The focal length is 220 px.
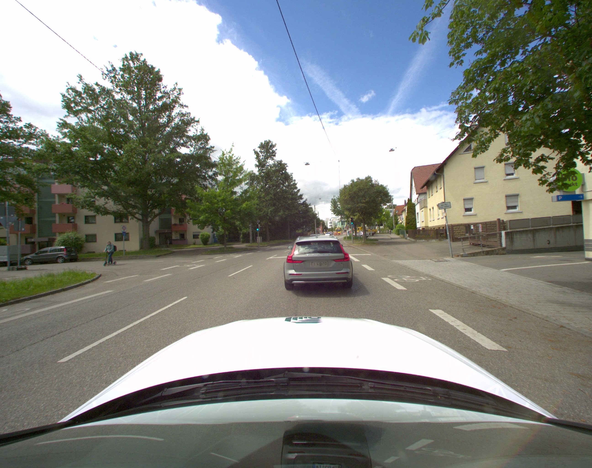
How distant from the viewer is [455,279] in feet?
23.0

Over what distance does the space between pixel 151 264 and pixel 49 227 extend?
30.3m

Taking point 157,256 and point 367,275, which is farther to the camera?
point 157,256

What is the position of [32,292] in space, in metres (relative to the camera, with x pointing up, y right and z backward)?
(-1.85, -8.35, -6.91)

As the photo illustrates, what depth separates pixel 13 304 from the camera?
612cm

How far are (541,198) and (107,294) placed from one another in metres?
30.7

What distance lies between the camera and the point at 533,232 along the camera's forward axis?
1254 cm

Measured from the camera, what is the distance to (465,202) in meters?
21.8

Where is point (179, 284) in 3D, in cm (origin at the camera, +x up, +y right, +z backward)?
(-183, -433, -796)

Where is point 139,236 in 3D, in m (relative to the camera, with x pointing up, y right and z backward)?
(-0.64, -24.42, -33.60)

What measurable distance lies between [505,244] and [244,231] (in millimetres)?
38395

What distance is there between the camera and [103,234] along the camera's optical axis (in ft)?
107

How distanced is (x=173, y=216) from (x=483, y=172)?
44677mm

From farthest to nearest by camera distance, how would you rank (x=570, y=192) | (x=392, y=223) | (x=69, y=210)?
(x=392, y=223) > (x=69, y=210) > (x=570, y=192)

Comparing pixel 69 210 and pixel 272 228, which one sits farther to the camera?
pixel 272 228

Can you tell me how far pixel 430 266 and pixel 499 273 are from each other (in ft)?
7.20

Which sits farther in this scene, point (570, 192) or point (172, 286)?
point (570, 192)

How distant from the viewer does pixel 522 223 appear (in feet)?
41.1

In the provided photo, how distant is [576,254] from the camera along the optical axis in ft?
37.6

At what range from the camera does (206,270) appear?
11.1 metres

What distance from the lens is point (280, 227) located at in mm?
54021

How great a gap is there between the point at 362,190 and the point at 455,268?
15.0m

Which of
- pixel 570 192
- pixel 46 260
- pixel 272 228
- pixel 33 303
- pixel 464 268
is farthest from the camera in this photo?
pixel 272 228
